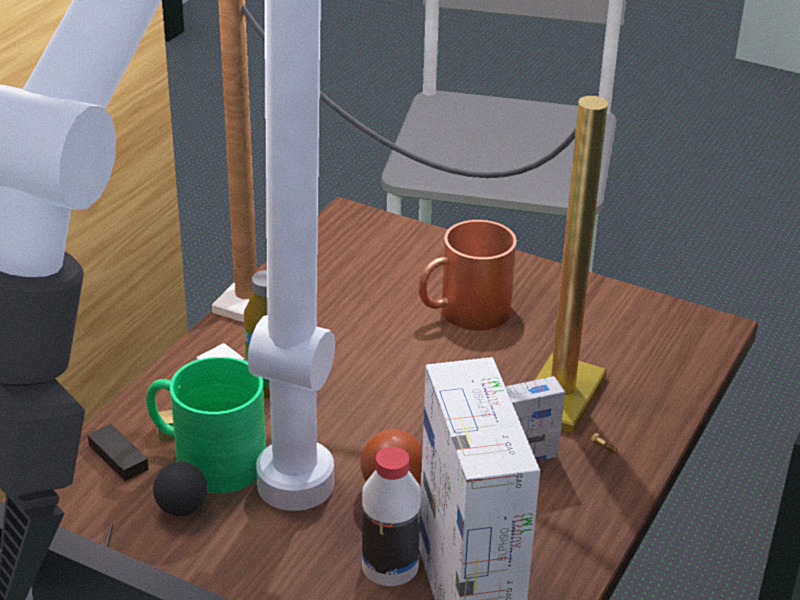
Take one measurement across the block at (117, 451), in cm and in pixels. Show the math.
Real span ≈ 3.2 cm
Endpoints: (107, 463), (128, 441)
Span in pixels = √((128 − 107)² + (463 − 441)²) = 30 px
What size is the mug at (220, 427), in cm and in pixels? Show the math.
Real span ≈ 13.6 cm
Endpoints: (188, 364), (250, 484)
Span in pixels = √((250 − 188)² + (484 − 364)²) = 135 px
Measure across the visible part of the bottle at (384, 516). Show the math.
Real span ≈ 5.2 cm
Endpoints: (362, 516), (419, 516)
Span in pixels = 419 − 362 = 57 px
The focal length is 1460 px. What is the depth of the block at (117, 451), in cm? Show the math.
Depth = focal length × real span ÷ span in pixels = 1460 × 3.2 ÷ 30 = 155.7 cm
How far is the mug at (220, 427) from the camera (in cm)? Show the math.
Depth = focal length × real span ÷ span in pixels = 1460 × 13.6 ÷ 135 = 147.1 cm
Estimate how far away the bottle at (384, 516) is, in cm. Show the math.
Depth = focal length × real span ÷ span in pixels = 1460 × 5.2 ÷ 57 = 133.2 cm
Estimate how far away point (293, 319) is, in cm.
133.6
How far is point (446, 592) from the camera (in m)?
1.30
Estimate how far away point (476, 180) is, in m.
2.89
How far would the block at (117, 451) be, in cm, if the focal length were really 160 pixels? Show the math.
Depth = focal length × real span ÷ span in pixels = 160 × 3.2 ÷ 30 = 17.1 cm
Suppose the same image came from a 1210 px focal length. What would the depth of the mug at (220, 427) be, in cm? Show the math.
Depth = focal length × real span ÷ span in pixels = 1210 × 13.6 ÷ 135 = 121.9 cm
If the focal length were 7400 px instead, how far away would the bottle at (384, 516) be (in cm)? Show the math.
Depth = focal length × real span ÷ span in pixels = 7400 × 5.2 ÷ 57 = 675.1 cm
